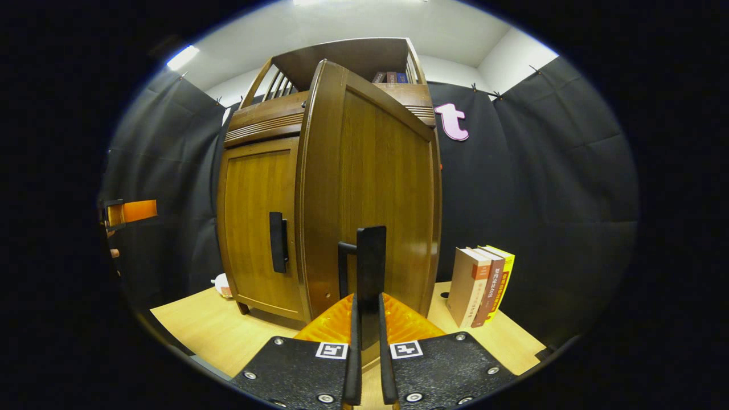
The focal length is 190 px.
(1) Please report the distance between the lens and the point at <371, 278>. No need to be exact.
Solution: Its depth is about 126 mm.
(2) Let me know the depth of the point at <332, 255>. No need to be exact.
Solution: 151 mm, roughly.
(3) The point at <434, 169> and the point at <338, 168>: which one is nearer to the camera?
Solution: The point at <338, 168> is nearer.
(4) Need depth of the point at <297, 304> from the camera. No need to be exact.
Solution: About 411 mm.
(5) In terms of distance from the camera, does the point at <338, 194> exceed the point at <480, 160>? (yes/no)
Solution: no
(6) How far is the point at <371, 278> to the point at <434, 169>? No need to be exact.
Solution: About 325 mm.
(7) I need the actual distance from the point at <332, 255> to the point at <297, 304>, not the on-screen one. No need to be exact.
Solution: Best guess: 394 mm.
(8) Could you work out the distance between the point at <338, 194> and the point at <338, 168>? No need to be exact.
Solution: I get 27 mm.
